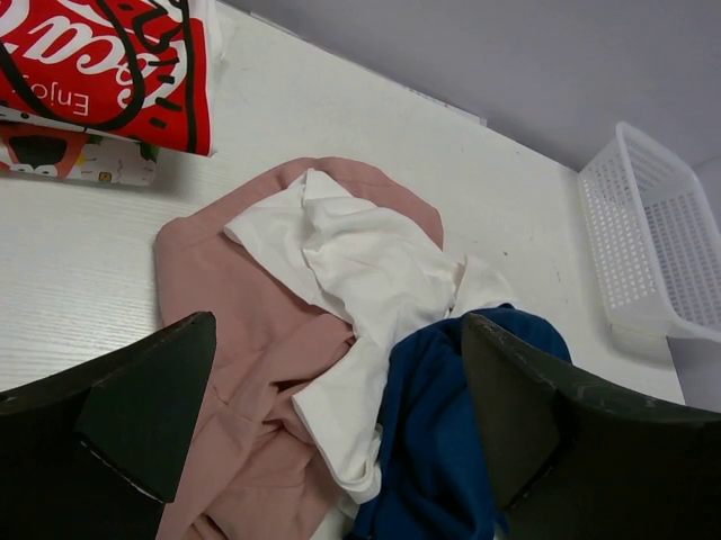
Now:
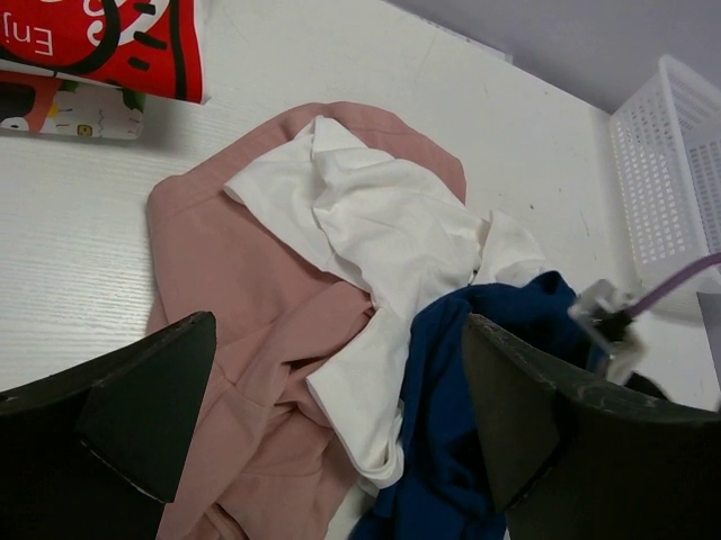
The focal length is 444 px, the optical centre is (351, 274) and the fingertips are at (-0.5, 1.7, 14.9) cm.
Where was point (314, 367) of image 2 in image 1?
[300, 387]
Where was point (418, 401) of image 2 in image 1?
[396, 424]
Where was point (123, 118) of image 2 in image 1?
[139, 167]
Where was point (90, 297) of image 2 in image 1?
[100, 322]
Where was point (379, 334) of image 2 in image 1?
[359, 361]
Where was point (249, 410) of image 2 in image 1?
[239, 425]
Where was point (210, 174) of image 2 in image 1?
[211, 217]
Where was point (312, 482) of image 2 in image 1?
[295, 494]
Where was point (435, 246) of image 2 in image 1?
[413, 285]
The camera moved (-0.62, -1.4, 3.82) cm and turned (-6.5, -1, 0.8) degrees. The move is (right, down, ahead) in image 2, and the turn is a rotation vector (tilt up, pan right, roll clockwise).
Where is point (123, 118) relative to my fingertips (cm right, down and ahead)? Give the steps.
Match in image 1: (139, 167)
Lens distortion: small
With the camera's turn undone = (139, 167) rotated by (6.5, 1, -0.8) degrees = (140, 116)
Shift in x = 140 - 123 = 17 px
Pixels from centre = 140 - 351 = -211 px
Depth = (focal length * move right - pixels from centre * move ahead) / shift = (444 * (-0.62) - (-211) * 3.82) / 17 = (-275.28 - (-806.02)) / 17 = 530.74 / 17 = 31.2 cm
Right of the camera ~ -16.3 cm
Down from the camera ~ -11.1 cm
From the fingertips = (right, down, depth) - fingertips = (-16.3, -11.1, 31.2) - (-0.5, 1.7, 14.9) = (-15.8, -12.8, 16.3) cm
Between the fingers? no
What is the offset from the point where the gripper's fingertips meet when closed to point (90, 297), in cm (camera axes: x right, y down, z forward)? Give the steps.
Match in image 1: (100, 322)
Lens distortion: small
With the camera's turn undone = (100, 322) rotated by (6.5, 1, -0.8) degrees = (112, 275)
Shift in x = 112 - 90 = 22 px
Pixels from centre = 112 - 351 = -239 px
Depth = (focal length * move right - pixels from centre * move ahead) / shift = (444 * (-0.62) - (-239) * 3.82) / 22 = (-275.28 - (-912.98)) / 22 = 637.7 / 22 = 29.0 cm
Right of the camera ~ -17.3 cm
Down from the camera ~ 1.5 cm
From the fingertips = (right, down, depth) - fingertips = (-17.3, 1.5, 29.0) - (-0.5, 1.7, 14.9) = (-16.8, -0.2, 14.1) cm
Between the fingers? no
